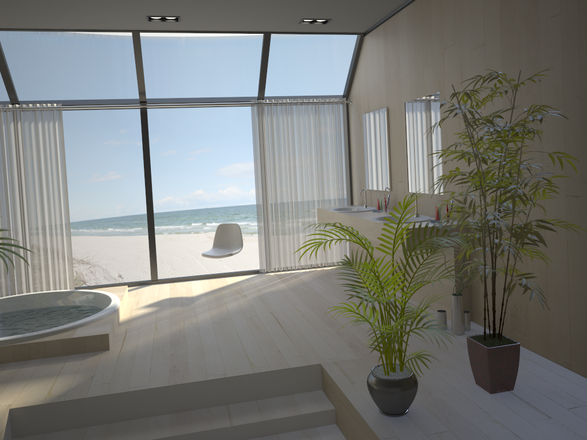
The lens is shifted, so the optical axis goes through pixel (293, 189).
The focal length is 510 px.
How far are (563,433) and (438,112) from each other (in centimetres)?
265

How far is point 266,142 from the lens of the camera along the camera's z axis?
608cm

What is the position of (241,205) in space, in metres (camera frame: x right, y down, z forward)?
(-1.67, 0.51, 16.33)

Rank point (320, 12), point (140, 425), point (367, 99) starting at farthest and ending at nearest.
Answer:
point (367, 99) → point (320, 12) → point (140, 425)

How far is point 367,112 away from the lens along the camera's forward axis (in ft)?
19.0

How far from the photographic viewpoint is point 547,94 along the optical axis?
9.98ft

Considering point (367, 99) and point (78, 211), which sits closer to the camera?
point (367, 99)

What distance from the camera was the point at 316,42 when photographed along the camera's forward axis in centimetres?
1617

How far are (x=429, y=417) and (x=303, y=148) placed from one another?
405 centimetres

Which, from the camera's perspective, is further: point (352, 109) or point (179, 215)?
point (179, 215)

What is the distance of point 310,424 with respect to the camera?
9.83ft

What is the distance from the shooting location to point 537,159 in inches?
125

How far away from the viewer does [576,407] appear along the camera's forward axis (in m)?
2.55

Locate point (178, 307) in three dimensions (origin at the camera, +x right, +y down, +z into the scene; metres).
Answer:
(-1.10, 1.13, 4.85)

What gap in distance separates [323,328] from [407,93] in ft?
7.65

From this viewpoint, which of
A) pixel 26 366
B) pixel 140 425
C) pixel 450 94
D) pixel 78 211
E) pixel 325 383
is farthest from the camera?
pixel 78 211

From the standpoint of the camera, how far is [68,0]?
4212 mm

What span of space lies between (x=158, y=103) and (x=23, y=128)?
1.44 m

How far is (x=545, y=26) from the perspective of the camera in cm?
303

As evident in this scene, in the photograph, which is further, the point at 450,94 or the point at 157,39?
the point at 157,39

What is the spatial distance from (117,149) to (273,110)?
34.9ft

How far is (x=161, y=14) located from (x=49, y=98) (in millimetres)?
11416

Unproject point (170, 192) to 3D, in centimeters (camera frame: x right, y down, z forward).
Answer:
(-386, 10, 1594)
